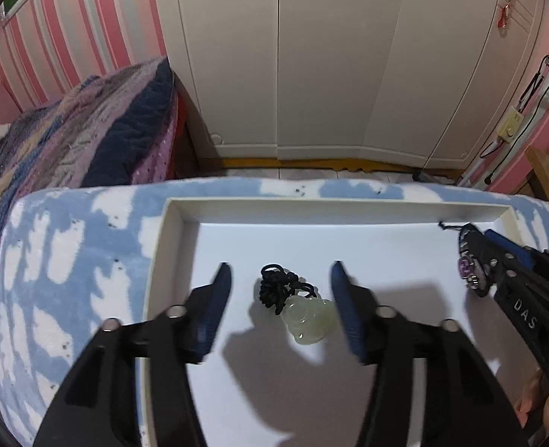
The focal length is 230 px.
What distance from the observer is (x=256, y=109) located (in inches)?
33.07

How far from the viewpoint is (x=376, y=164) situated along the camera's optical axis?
109.9 centimetres

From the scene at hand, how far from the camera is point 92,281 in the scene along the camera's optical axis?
150 mm

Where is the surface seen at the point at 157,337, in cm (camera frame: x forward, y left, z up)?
(6.4, 3.9, -3.9)

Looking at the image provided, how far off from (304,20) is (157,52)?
1057mm

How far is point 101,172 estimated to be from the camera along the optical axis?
1.558 feet

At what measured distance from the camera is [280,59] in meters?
0.651

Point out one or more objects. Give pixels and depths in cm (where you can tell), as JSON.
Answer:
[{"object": "quilted bed", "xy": [92, 121], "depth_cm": 60.8}, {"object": "pale green jade pendant", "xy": [307, 321], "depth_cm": 13.4}, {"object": "bunched black cord", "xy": [280, 285]}, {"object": "shallow white tray", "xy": [318, 206], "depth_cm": 15.7}, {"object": "bracelet", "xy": [468, 268]}]

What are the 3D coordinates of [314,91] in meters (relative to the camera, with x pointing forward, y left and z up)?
(0.763, -0.148, 0.492)

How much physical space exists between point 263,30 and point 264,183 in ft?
2.232

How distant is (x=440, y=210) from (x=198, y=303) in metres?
0.190

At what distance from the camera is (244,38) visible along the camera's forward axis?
0.576m

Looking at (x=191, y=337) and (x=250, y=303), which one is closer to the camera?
(x=191, y=337)

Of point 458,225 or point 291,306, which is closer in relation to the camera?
point 291,306

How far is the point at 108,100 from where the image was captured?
0.669m

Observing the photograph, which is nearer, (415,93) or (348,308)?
(348,308)

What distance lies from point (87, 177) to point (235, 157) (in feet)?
2.346

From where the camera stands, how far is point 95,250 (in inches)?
6.41
